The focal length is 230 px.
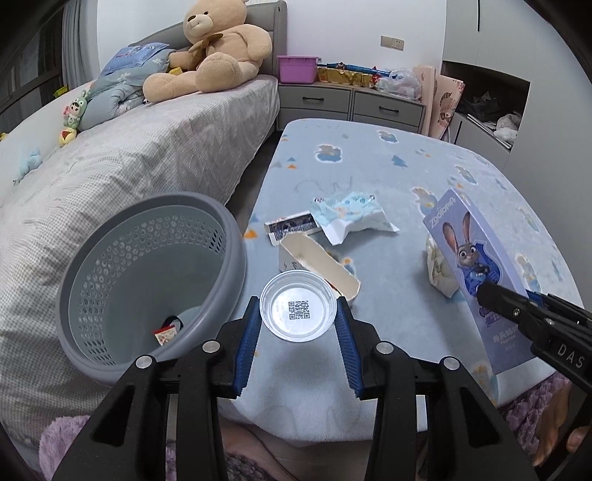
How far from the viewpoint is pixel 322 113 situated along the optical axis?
1.22 metres

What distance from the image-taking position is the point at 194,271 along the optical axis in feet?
1.22

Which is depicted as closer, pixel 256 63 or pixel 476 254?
pixel 476 254

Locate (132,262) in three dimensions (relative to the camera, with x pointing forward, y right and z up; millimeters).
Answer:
(306, -274, -17)

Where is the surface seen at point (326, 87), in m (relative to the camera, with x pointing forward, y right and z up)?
(1.089, 0.176, 0.986)

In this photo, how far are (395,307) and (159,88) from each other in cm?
122.7

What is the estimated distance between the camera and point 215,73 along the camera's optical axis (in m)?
0.65

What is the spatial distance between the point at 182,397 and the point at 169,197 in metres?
0.30

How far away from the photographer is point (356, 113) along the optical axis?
118.7 centimetres

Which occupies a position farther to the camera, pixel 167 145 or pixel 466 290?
pixel 167 145

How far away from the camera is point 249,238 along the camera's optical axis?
259mm

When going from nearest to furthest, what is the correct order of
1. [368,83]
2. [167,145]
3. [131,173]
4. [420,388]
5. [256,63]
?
1. [420,388]
2. [131,173]
3. [167,145]
4. [256,63]
5. [368,83]

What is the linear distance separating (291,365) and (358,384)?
11.5cm

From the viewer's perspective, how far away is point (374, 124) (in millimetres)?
1212

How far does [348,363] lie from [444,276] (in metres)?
0.18

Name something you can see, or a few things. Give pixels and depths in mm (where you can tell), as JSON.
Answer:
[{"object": "grey bed", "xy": [129, 166], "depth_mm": 343}, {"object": "flat dark box", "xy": [292, 224], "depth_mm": 256}, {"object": "teddy bear", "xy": [218, 48]}, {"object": "round clear plastic lid", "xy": [298, 303]}, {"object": "grey perforated basket", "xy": [147, 281], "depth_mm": 340}, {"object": "small wrapper", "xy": [165, 335]}]

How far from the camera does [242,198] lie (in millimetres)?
1008

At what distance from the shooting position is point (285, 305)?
0.12m
